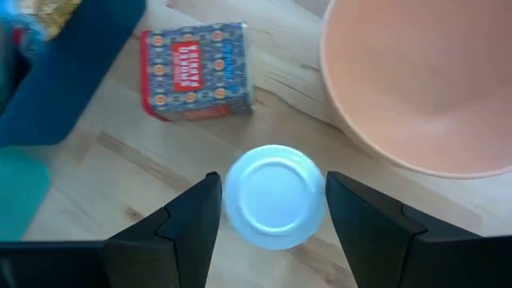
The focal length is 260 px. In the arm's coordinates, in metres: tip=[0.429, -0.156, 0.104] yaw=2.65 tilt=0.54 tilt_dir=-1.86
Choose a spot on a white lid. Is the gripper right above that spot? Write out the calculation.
White lid: pixel (274, 196)
Going straight down, the gripper lands at: (279, 187)
Gap right in the picture ~ -0.002 m
Gap up in the picture ~ -0.003 m
Picture right, in the arm's axes = (cos(yaw), sin(yaw)) = (cos(2.65), sin(2.65)) = (-0.882, 0.472)
Picture up, in the arm's axes = (-sin(yaw), cos(yaw)) = (-0.472, -0.882)
Move = gap right * picture right + gap up * picture up = -0.002 * (-0.882, 0.472) + (-0.003) * (-0.472, -0.882) = (0.003, 0.002) m
Target = tip + move = (0.429, -0.156) + (0.003, 0.002) = (0.432, -0.154) m
Length of the move = sqrt(0.003**2 + 0.002**2) = 0.004 m
Lined up (within 0.02 m)? 0.004 < 0.02, so yes
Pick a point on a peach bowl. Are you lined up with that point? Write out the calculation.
Peach bowl: pixel (423, 80)
Going straight down, the gripper lands at: (279, 187)
Gap right in the picture ~ 0.116 m
Gap up in the picture ~ 0.087 m
Picture right, in the arm's axes = (cos(yaw), sin(yaw)) = (cos(2.65), sin(2.65)) = (-0.882, 0.472)
Picture up, in the arm's axes = (-sin(yaw), cos(yaw)) = (-0.472, -0.882)
Move = gap right * picture right + gap up * picture up = 0.116 * (-0.882, 0.472) + 0.087 * (-0.472, -0.882) = (-0.143, -0.022) m
Target = tip + move = (0.429, -0.156) + (-0.143, -0.022) = (0.286, -0.178) m
Length of the move = sqrt((-0.143)**2 + (-0.022)**2) = 0.145 m
Lined up (within 0.02 m)? 0.145 >= 0.02, so no
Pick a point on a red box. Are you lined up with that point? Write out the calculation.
Red box: pixel (196, 71)
Going straight down, the gripper lands at: (279, 187)
Gap right in the picture ~ -0.060 m
Gap up in the picture ~ 0.083 m
Picture right, in the arm's axes = (cos(yaw), sin(yaw)) = (cos(2.65), sin(2.65)) = (-0.882, 0.472)
Picture up, in the arm's axes = (-sin(yaw), cos(yaw)) = (-0.472, -0.882)
Move = gap right * picture right + gap up * picture up = -0.060 * (-0.882, 0.472) + 0.083 * (-0.472, -0.882) = (0.014, -0.102) m
Target = tip + move = (0.429, -0.156) + (0.014, -0.102) = (0.443, -0.258) m
Length of the move = sqrt(0.014**2 + (-0.102)**2) = 0.103 m
Lined up (within 0.02 m)? 0.103 >= 0.02, so no
